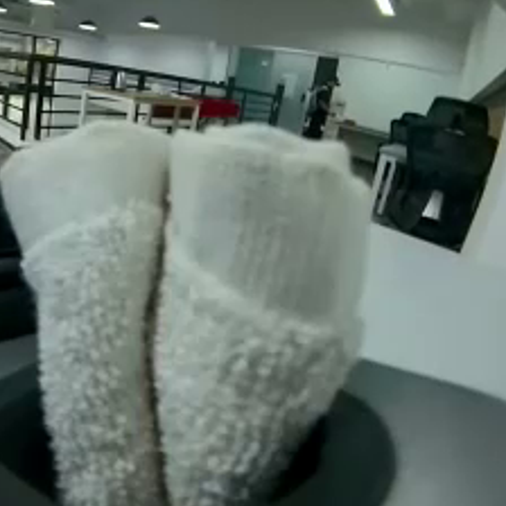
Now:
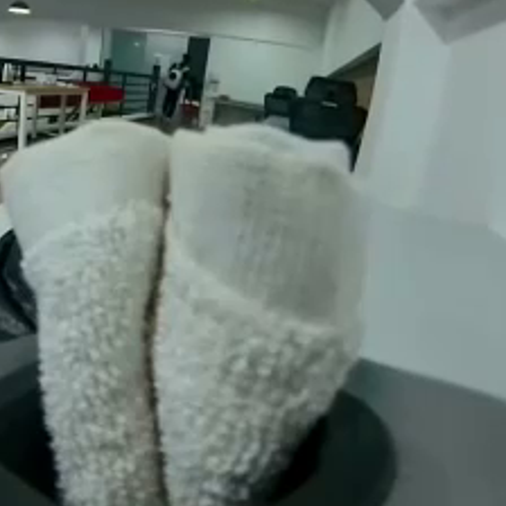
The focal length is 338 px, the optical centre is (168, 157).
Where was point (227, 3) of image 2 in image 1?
[358, 21]
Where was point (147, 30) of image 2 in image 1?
[276, 48]
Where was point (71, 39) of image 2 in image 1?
[198, 54]
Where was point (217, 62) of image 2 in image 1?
[346, 83]
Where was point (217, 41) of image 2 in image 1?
[347, 62]
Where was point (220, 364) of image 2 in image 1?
on the gripper
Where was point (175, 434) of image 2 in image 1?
on the gripper
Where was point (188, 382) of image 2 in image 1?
on the gripper
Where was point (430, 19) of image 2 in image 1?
out of view
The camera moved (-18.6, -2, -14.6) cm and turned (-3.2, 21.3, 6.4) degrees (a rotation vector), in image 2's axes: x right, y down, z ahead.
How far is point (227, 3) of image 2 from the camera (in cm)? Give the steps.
Same point in image 1: (358, 21)
Lens distortion: too large to triangulate
Depth ~ 540.1 cm
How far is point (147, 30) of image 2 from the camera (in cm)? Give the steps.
Same point in image 1: (276, 48)
Lens distortion: too large to triangulate
Depth ~ 546.8 cm
